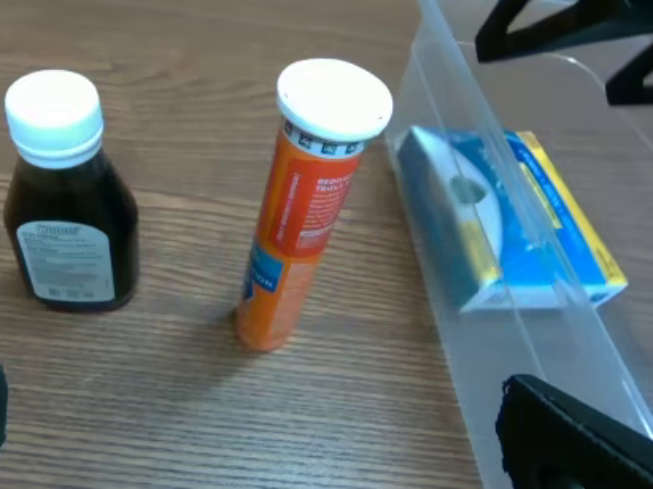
If the photo is cropped starting at the lower edge, would the white cap near (53, 105) be removed before the brown bottle near (70, 207)?
(A) yes
(B) no
Answer: (B)
Would the NumPy slice img[:, :img.shape[1] // 2] include the white cap near (53, 105)?
(A) no
(B) yes
Answer: (B)
